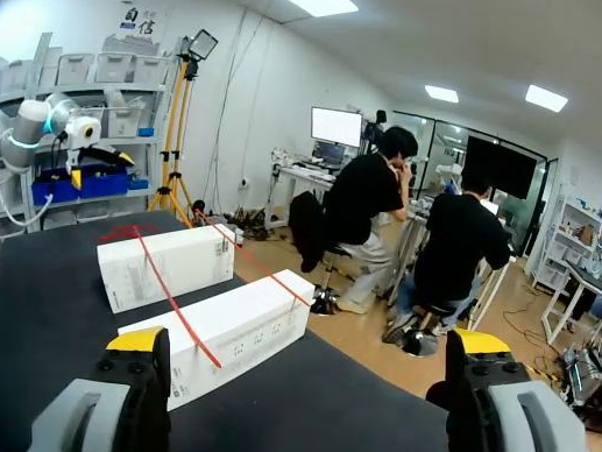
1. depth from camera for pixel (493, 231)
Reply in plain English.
It's 0.973 m away.
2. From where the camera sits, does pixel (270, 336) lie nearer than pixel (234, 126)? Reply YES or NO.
YES.
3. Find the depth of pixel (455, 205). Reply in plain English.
It's 1.123 m away.
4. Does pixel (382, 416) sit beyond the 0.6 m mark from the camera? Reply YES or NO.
NO.
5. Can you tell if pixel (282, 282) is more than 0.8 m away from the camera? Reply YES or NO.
NO.
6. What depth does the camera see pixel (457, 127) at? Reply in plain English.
Close to 4.505 m.
